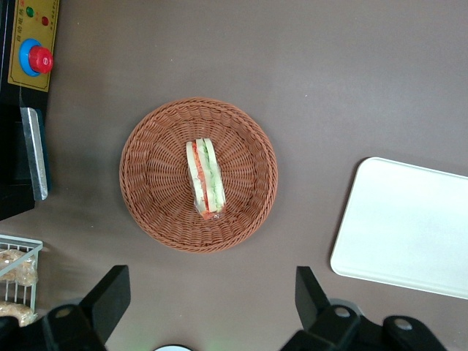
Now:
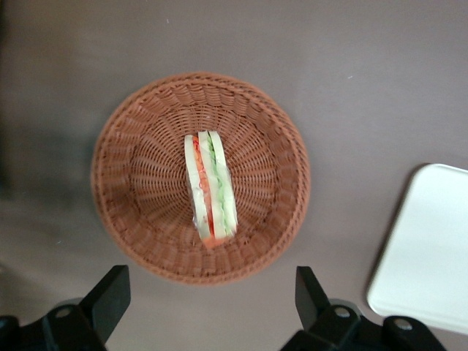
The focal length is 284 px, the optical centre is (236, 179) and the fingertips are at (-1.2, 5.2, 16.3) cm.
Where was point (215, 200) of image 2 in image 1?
[209, 186]
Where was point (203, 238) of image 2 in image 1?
[201, 212]
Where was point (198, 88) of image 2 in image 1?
[195, 108]
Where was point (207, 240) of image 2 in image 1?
[204, 213]
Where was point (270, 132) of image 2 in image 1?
[248, 138]
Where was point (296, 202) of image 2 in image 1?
[268, 188]
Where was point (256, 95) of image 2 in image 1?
[236, 112]
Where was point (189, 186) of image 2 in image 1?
[190, 179]
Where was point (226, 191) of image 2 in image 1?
[216, 180]
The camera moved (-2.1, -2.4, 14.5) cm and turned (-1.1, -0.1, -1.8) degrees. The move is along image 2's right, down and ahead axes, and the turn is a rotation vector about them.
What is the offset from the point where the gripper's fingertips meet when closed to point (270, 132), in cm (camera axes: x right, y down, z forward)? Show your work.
Match in image 1: (248, 138)
Lens distortion: small
With the camera's turn undone = (248, 138) rotated by (1.1, 0.1, 1.8) degrees = (250, 133)
Disparity in x = 250 - 270 = -20 px
Pixels from centre = 250 - 236 = 14 px
Depth = (focal length * move right - pixels from centre * move ahead) / disparity = (284 * (-2.1) - 14 * 14.5) / (-20) = (-596.4 - 203) / (-20) = -799.4 / (-20) = 40.0 cm
Right of the camera = (x - centre x) * depth / focal length = (270 - 236) * 40.0 / 284 = 4.8 cm
Down from the camera = (y - centre y) * depth / focal length = (132 - 179) * 40.0 / 284 = -6.6 cm
Offset = (right, down, depth) - fingertips = (4.8, -6.6, 40.0) - (-1.2, 5.2, 16.3) = (6.0, -11.8, 23.7) cm
Between the fingers? no
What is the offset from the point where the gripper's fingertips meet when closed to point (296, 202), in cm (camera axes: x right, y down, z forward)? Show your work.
Match in image 1: (268, 188)
Lens distortion: small
With the camera's turn undone = (268, 188) rotated by (1.1, 0.1, 1.8) degrees = (268, 184)
Disparity in x = 268 - 296 = -28 px
Pixels from centre = 268 - 236 = 32 px
Depth = (focal length * move right - pixels from centre * move ahead) / disparity = (284 * (-2.1) - 32 * 14.5) / (-28) = (-596.4 - 464) / (-28) = -1060.4 / (-28) = 37.9 cm
Right of the camera = (x - centre x) * depth / focal length = (296 - 236) * 37.9 / 284 = 8.0 cm
Down from the camera = (y - centre y) * depth / focal length = (202 - 179) * 37.9 / 284 = 3.1 cm
Offset = (right, down, depth) - fingertips = (8.0, 3.1, 37.9) - (-1.2, 5.2, 16.3) = (9.2, -2.1, 21.6) cm
Between the fingers? no
